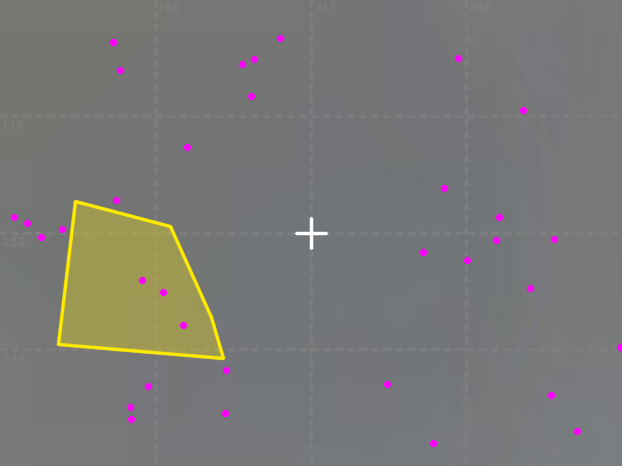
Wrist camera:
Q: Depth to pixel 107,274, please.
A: 45.1 cm
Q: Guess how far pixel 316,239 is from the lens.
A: 43.9 cm
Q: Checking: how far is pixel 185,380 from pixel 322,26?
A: 13.5 cm
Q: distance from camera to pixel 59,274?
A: 45.3 cm
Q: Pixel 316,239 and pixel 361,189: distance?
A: 2.4 cm
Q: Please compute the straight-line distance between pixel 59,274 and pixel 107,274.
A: 1.7 cm
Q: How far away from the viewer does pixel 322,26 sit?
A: 42.3 cm
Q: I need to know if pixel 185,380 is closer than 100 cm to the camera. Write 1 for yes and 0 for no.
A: 1
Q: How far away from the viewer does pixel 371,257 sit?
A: 43.8 cm
